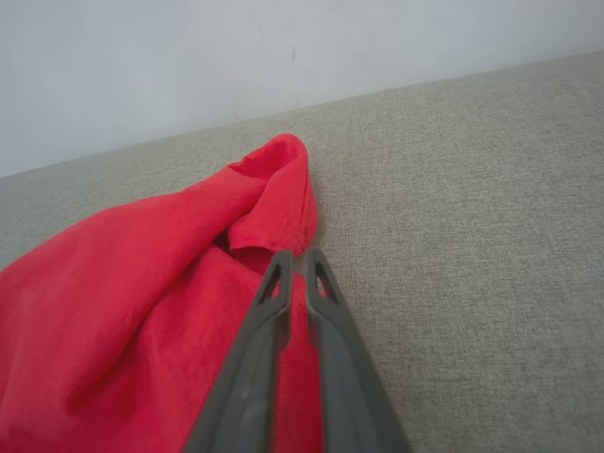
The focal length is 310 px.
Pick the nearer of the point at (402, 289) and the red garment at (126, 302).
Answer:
That's the red garment at (126, 302).
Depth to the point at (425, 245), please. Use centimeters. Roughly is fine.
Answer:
Depth: 15 cm.
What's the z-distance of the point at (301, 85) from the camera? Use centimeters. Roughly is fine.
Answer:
42 cm or so.
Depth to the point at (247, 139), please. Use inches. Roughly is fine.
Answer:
The point at (247, 139) sits about 10 in away.
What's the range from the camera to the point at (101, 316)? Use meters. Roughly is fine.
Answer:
0.12 m, roughly.
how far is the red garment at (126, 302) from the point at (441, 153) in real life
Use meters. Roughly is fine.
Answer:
Close to 0.19 m.
